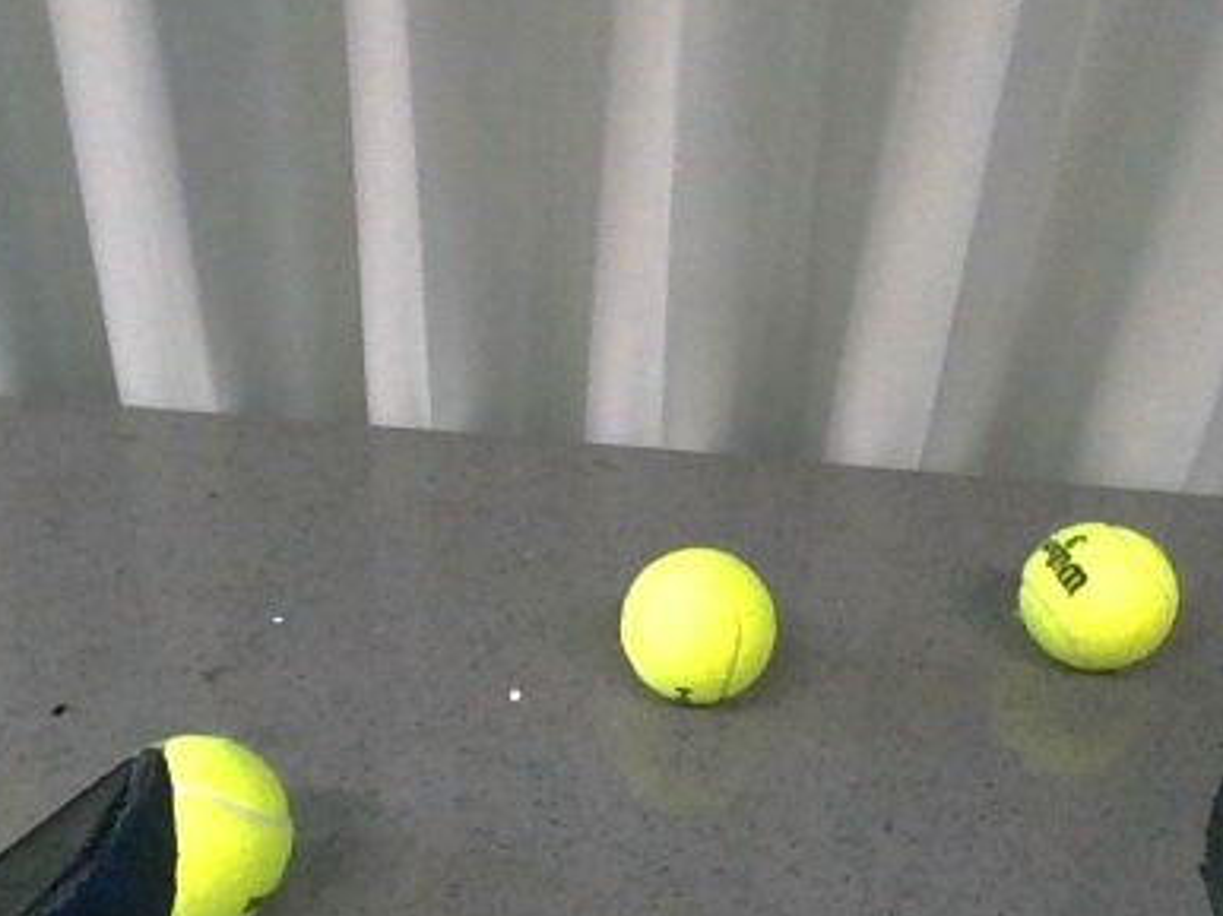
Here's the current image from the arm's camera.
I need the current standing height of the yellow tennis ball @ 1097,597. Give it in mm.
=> 59 millimetres
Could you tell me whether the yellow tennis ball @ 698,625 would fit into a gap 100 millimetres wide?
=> Yes
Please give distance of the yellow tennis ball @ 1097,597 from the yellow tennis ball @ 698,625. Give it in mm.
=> 185 millimetres
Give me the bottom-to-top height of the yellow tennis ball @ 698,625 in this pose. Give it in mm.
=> 56 millimetres
